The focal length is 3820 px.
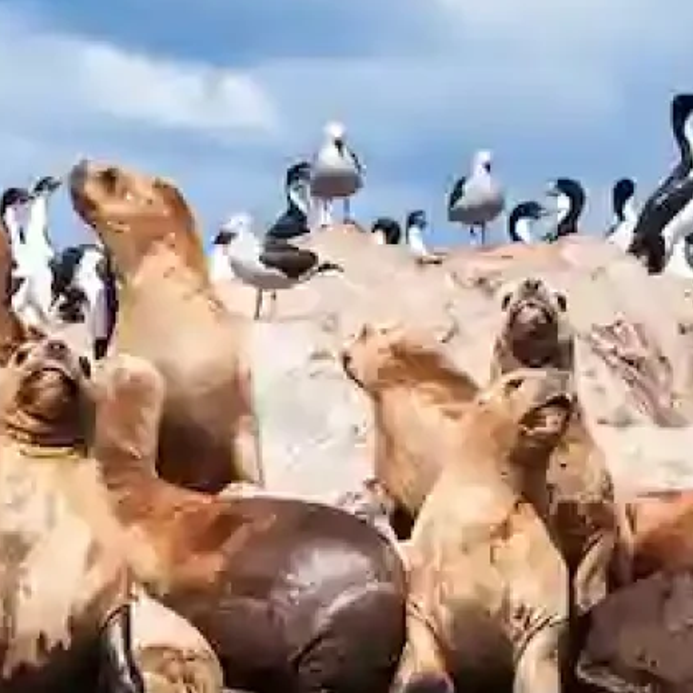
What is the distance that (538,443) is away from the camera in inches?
371

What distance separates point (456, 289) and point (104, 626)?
1081 centimetres

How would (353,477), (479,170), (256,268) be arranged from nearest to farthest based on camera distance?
(353,477) < (256,268) < (479,170)

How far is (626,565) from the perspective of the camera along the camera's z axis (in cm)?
1011

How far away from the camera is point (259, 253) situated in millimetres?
22474

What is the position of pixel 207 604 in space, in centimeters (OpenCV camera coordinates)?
(-35, 64, 953)

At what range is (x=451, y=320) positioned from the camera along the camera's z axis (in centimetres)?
1797

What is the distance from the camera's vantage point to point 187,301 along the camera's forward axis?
12622 mm

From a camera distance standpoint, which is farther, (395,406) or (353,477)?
(353,477)

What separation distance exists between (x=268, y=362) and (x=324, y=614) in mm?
6288

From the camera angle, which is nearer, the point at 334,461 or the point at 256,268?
the point at 334,461

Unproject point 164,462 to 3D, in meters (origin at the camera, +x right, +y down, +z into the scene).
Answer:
(-0.58, 0.37, 12.15)

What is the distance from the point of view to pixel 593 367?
17673 millimetres

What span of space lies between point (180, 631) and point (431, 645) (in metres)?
0.83

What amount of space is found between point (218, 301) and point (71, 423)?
432 cm

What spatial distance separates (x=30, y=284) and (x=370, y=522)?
20960mm

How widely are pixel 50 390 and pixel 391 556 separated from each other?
4.19ft

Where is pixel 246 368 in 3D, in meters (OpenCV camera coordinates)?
(-0.33, 0.07, 12.56)

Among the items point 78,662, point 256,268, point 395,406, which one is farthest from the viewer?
point 256,268

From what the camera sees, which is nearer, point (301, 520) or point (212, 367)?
point (301, 520)

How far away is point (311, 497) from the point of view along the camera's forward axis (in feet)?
45.4

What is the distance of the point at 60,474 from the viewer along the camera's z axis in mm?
8579

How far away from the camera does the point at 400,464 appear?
1078 cm
